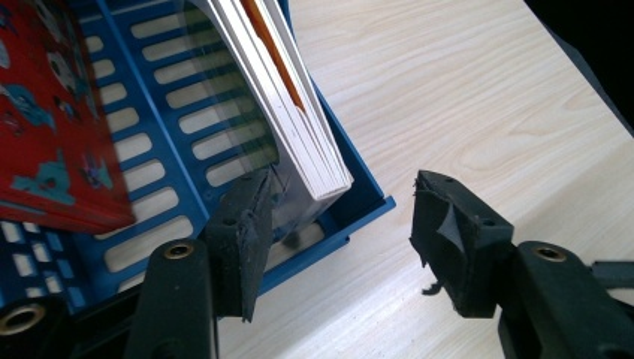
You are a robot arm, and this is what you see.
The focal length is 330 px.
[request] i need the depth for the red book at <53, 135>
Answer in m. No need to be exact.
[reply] 0.16m from the camera.
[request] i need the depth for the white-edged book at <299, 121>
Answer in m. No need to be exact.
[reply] 0.13m from the camera.
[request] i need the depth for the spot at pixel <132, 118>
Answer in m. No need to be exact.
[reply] 0.25m from the camera.
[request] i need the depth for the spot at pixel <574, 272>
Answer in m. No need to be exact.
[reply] 0.06m from the camera.
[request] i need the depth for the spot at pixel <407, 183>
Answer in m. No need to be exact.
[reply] 0.28m from the camera.
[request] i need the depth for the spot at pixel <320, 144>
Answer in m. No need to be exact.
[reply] 0.13m from the camera.
